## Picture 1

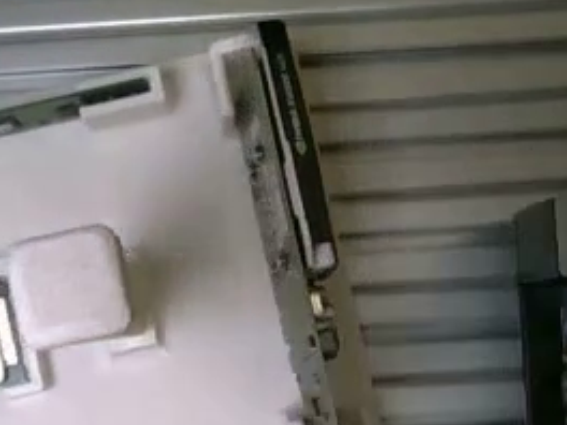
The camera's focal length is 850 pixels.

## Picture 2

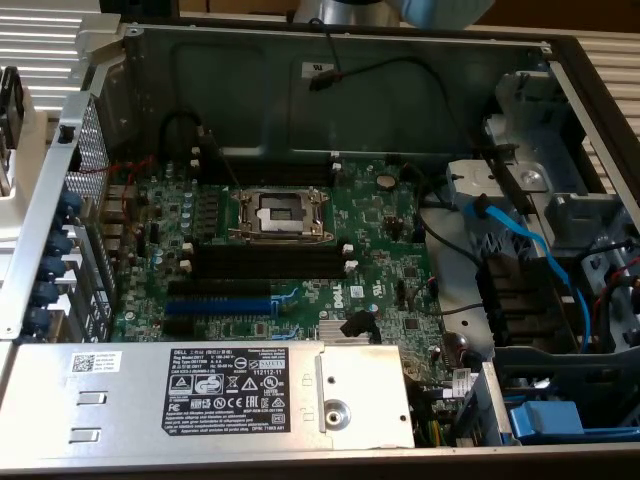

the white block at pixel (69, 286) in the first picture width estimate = 1.2 inches
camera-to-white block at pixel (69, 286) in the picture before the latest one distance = 8.6 inches
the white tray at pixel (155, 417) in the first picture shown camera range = 14.1 inches
